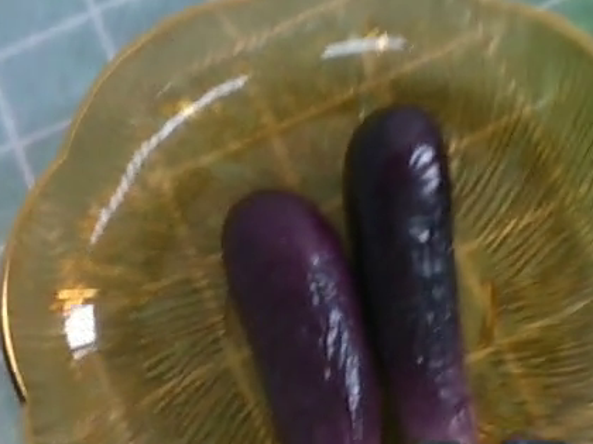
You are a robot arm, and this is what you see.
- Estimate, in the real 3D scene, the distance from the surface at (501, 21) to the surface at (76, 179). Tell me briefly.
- It comes to 6.6 inches.
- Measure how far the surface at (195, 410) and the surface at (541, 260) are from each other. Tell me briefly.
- ~5.6 inches
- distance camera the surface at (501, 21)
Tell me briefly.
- Roughly 18.7 inches from the viewpoint.
